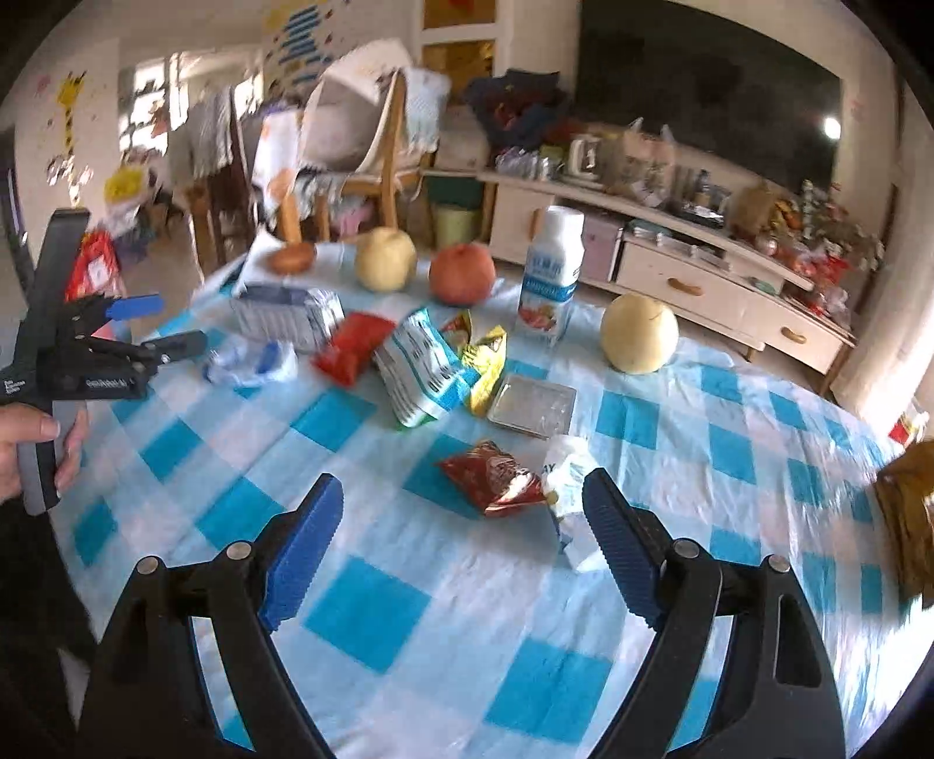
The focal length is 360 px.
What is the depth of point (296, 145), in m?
1.107
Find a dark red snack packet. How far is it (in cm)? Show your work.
Pixel: (484, 473)
Edges: (471, 501), (515, 460)
Size in pixels = sqrt((515 - 471)^2 + (501 - 460)^2) = 60 px
Real size: about 3.8 cm
Distance = focal length * real size / size in pixels = 360 * 3.8 / 60 = 22.8 cm
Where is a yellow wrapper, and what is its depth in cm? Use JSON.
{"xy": [488, 357], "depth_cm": 29.1}
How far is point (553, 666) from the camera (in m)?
0.142
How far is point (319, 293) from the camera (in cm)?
30.1
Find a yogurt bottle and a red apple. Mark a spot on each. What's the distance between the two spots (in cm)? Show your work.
Yogurt bottle: at (556, 254), depth: about 30.2 cm
Red apple: at (462, 275), depth: about 38.0 cm
Difference in the image plane: about 8.5 cm
Depth difference = 38.0 - 30.2 = 7.8 cm
Distance = sqrt(difference in the image plane^2 + depth difference^2) = sqrt(8.5^2 + 7.8^2) = 11.5 cm
